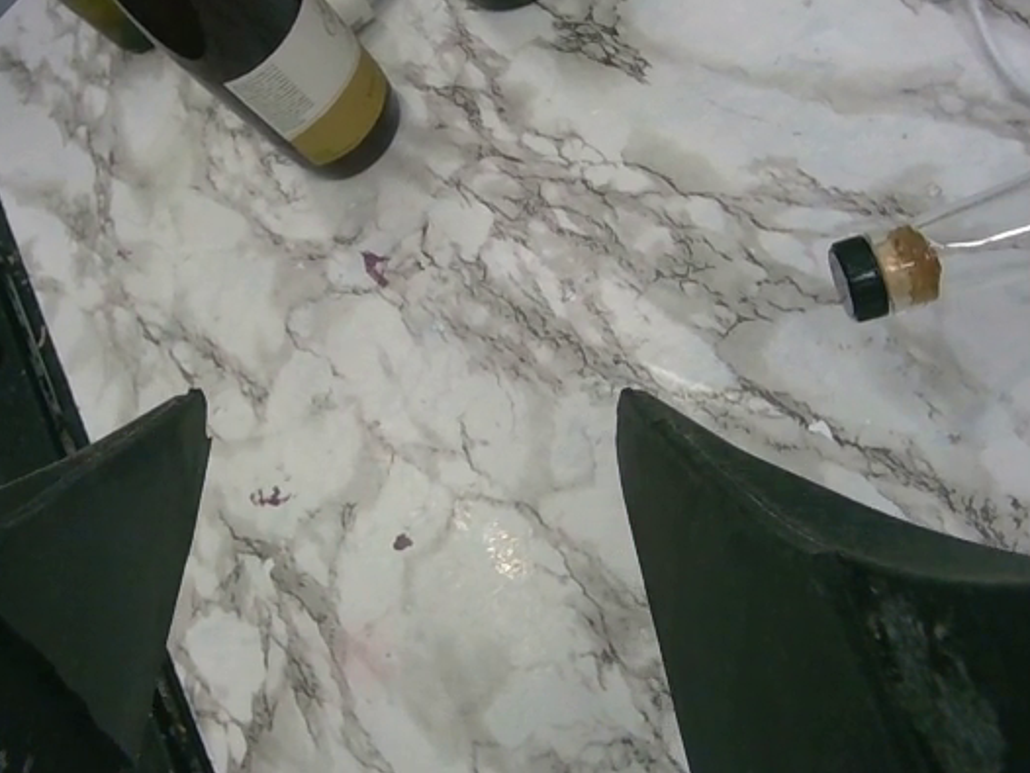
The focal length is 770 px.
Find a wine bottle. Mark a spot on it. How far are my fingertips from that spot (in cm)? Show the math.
Where the fingertips would meet: pixel (408, 411), depth ≈ 14.9 cm
Wine bottle: pixel (995, 237), depth ≈ 29.5 cm
Ahead = object depth − fingertip depth = 29.5 − 14.9 = 14.6 cm
Right of the fingertips ≈ 22.3 cm
Down from the fingertips ≈ -4.8 cm
Total distance = √(ahead² + right² + down²) = √(14.6² + 22.3² + (-4.8)²) = 27.1 cm
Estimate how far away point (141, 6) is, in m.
0.325
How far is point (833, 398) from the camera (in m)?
0.302
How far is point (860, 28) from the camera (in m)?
0.348
